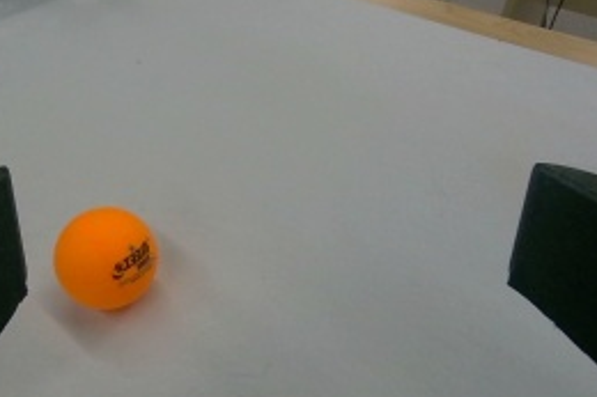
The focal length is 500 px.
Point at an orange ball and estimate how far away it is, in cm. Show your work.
Position in the image: (104, 260)
Endpoints: (53, 259), (159, 259)
Size in pixels = 159 - 53 = 106 px
Actual size ≈ 4.0 cm
Depth = focal length · actual size / size in pixels = 500 · 4.0 / 106 = 18.9 cm
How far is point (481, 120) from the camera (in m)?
0.291
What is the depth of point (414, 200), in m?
0.242
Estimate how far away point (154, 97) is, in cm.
31.9
